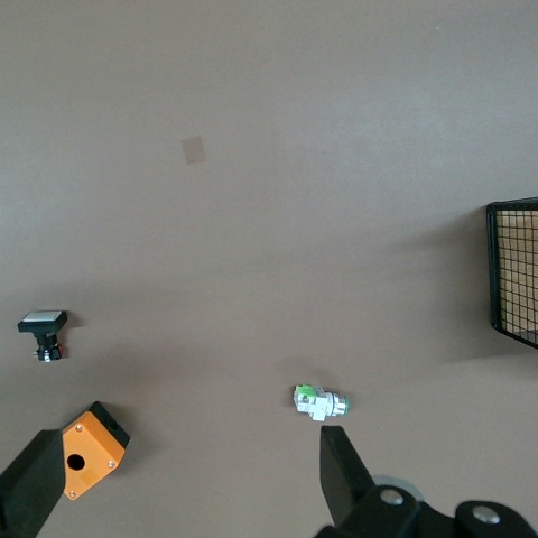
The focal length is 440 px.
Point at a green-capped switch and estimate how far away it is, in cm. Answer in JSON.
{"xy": [319, 401], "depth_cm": 52.9}
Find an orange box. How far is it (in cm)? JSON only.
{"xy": [90, 450], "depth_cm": 51.2}
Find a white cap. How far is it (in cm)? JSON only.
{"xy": [44, 316], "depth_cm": 54.1}
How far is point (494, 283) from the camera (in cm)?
52.6
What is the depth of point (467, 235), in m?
0.53
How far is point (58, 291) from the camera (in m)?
0.55
